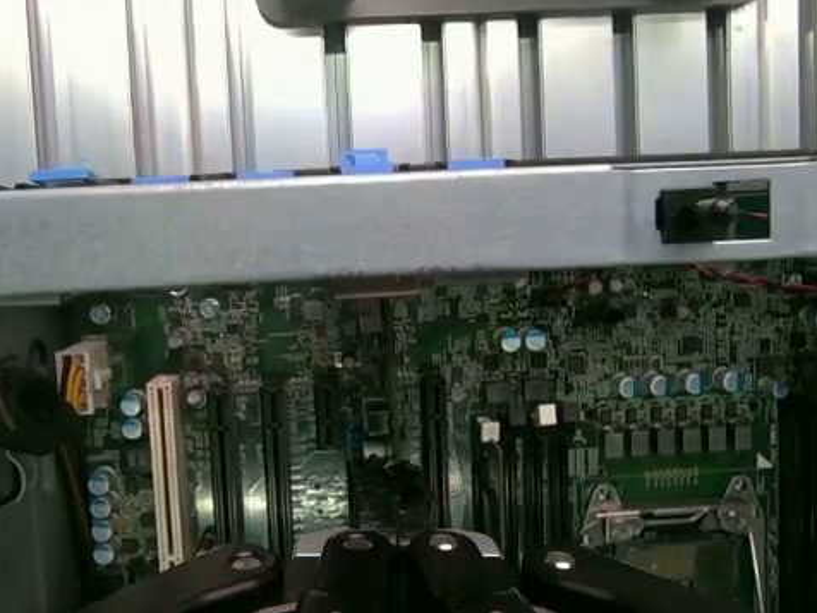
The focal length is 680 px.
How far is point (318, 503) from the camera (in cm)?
26.4
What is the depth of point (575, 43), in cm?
27.7
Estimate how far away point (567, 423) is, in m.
0.26
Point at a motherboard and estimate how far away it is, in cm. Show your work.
Position in the image: (539, 407)
Edge pixels: (86, 438), (776, 438)
Size in the image = 776 − 86 = 690 px
Real size ≈ 27.4 cm
Depth = focal length × real size ÷ size in the image = 680 × 27.4 ÷ 690 = 27.0 cm
